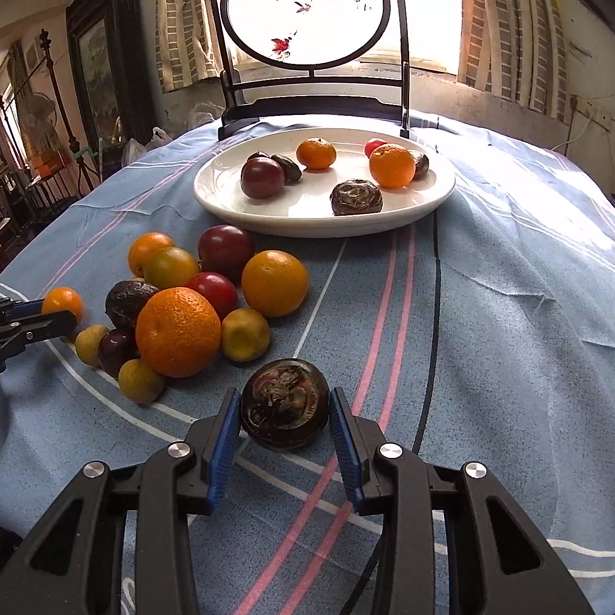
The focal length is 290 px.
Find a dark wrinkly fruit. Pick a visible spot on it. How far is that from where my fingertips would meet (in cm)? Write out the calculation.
Where the fingertips would meet: pixel (288, 402), depth ~ 12.9 cm
Dark wrinkly fruit: pixel (285, 409), depth ~ 10.8 cm
Forward = object depth - fingertip depth = 10.8 - 12.9 = -2.1 cm
Right of the fingertips ~ -0.1 cm
Down from the fingertips ~ -0.3 cm
Distance = sqrt(forward**2 + right**2 + down**2) = sqrt((-2.1)**2 + (-0.1)**2 + (-0.3)**2) = 2.1 cm
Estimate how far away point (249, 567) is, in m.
0.083
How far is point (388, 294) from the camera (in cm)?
17.6
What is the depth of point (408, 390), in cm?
13.2
